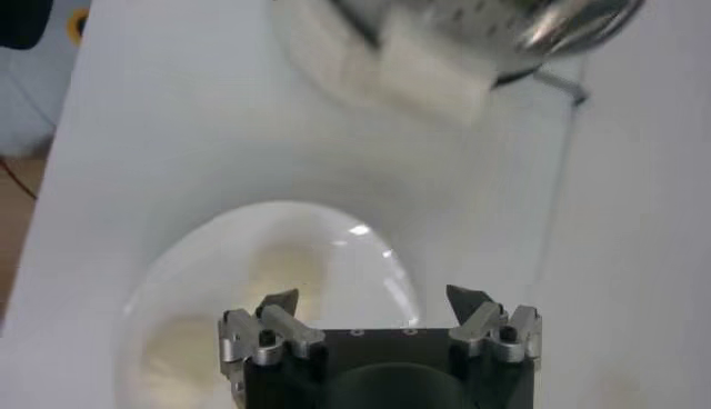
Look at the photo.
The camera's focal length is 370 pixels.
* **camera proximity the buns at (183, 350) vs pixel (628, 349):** The buns at (183, 350).
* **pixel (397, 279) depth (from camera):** 41.6 cm.
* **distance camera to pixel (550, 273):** 51.7 cm.
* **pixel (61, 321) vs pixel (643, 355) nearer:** Pixel (61, 321).
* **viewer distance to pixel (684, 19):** 58.8 cm.
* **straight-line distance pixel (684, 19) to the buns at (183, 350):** 86.1 cm.
